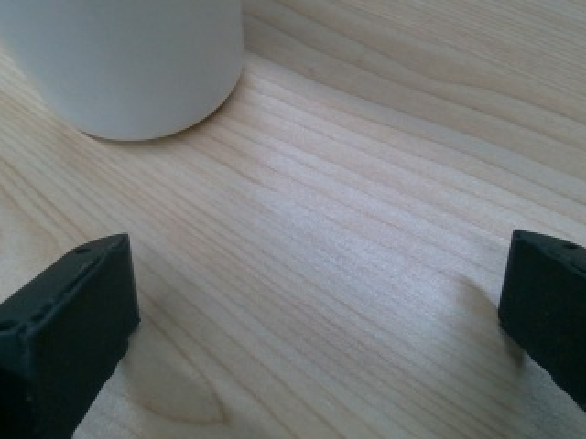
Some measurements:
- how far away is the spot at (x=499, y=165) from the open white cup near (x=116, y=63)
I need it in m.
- 0.109 meters
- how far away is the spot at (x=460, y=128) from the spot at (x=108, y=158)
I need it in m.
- 0.111 meters
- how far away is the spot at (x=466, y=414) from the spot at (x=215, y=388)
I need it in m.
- 0.058 meters
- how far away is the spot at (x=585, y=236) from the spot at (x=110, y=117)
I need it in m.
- 0.137 meters
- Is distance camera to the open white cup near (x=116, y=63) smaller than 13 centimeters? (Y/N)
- Y
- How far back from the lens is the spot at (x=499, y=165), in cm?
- 12.2 centimeters
